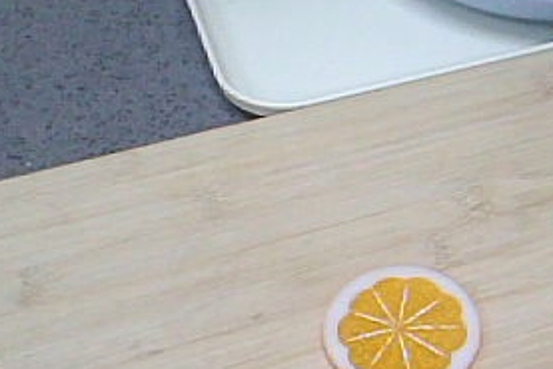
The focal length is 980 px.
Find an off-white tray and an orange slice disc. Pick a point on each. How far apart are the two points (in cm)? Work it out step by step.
Off-white tray: at (322, 22), depth ≈ 50.1 cm
Orange slice disc: at (402, 326), depth ≈ 35.2 cm
Difference across the image ≈ 14.7 cm
Depth difference = 50.1 - 35.2 = 14.9 cm
Total distance = √(difference across the image² + depth difference²) = √(14.7² + 14.9²) = 20.9 cm
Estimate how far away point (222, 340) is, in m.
0.352
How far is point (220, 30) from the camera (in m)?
0.494
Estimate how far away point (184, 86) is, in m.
0.470
